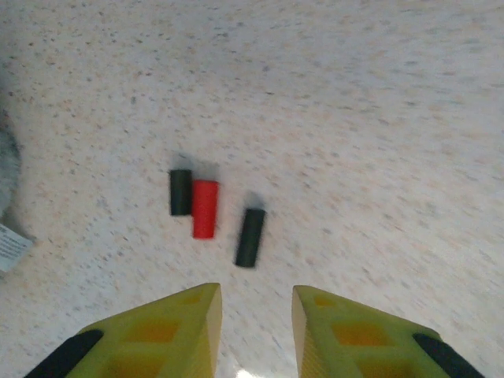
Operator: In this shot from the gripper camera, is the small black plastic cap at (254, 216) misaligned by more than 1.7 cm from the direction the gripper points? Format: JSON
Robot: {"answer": true}
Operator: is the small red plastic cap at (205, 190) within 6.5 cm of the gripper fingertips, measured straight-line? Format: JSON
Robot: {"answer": false}
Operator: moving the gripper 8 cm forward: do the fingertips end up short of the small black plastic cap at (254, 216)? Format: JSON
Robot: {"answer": true}
